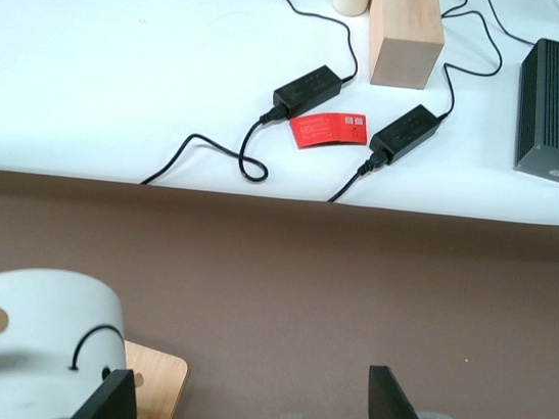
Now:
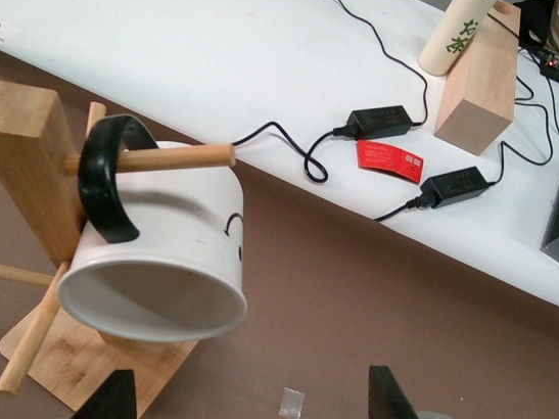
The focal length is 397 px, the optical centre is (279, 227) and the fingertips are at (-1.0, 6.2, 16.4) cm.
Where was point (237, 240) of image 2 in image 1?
[96, 364]
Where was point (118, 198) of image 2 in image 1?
out of view
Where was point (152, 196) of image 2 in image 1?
out of view
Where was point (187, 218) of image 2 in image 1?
[9, 378]
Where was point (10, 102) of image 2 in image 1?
out of view
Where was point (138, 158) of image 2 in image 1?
out of view
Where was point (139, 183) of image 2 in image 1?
out of view
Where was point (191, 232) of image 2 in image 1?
[15, 397]
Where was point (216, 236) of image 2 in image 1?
[55, 382]
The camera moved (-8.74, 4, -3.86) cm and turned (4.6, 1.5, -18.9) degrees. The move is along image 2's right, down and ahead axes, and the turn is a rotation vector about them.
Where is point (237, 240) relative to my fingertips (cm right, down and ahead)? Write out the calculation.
In image 1: (96, 364)
Lens distortion: small
Corrected for the turn = (96, 364) rotated by (-4.6, -1.5, 18.9) degrees = (37, 330)
Shift in x = 37 - 237 = -200 px
Pixels from centre = 37 - 279 = -242 px
Depth = (focal length · move right - pixels from centre · move ahead) / shift = (397 · (-8.74) - (-242) · (-3.86)) / (-200) = (-3469.78 - 934.12) / (-200) = -4403.9 / (-200) = 22.0 cm
Right of the camera = (x - centre x) · depth / focal length = (237 - 279) · 22.0 / 397 = -2.3 cm
Down from the camera = (y - centre y) · depth / focal length = (240 - 227) · 22.0 / 397 = 0.7 cm
From the fingertips = (right, down, depth) - fingertips = (-2.3, 0.7, 22.0) - (-1.0, 6.2, 16.4) = (-1.3, -5.5, 5.6) cm
Is that point where the fingertips would close? no
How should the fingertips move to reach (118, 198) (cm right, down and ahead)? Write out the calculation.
In image 1: out of view, so can't triangulate
Depth by eye ≈ 16.7 cm
Right of the camera = (x - centre x) · depth / focal length = (118 - 279) · 16.7 / 397 = -6.8 cm
Down from the camera = (y - centre y) · depth / focal length = (198 - 227) · 16.7 / 397 = -1.2 cm
From the fingertips = (right, down, depth) - fingertips = (-6.8, -1.2, 16.7) - (-1.0, 6.2, 16.4) = (-5.8, -7.4, 0.3) cm
Is that point where the fingertips would close? no
